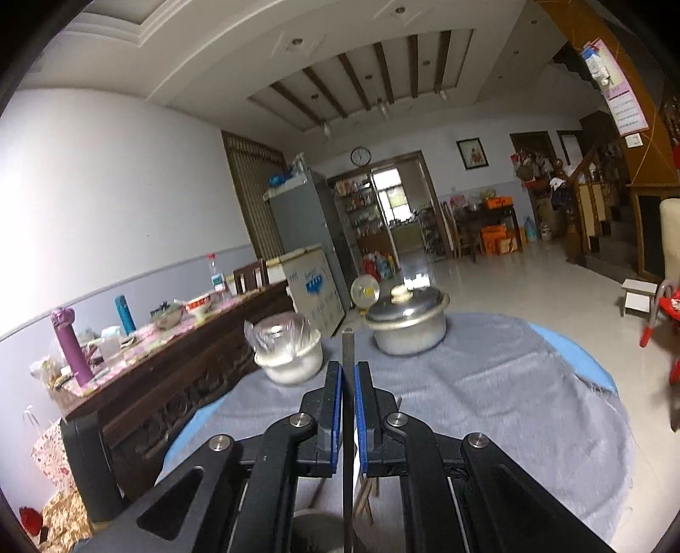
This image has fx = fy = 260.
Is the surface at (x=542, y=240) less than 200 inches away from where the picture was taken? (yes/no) yes
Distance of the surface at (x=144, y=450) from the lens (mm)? 375 millimeters
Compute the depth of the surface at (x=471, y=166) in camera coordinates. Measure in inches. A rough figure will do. 150 inches
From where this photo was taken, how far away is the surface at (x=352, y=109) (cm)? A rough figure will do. 321 centimeters
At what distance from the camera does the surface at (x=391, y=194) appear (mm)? 4597 millimeters
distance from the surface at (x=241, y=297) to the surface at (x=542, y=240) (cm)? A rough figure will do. 465 centimeters
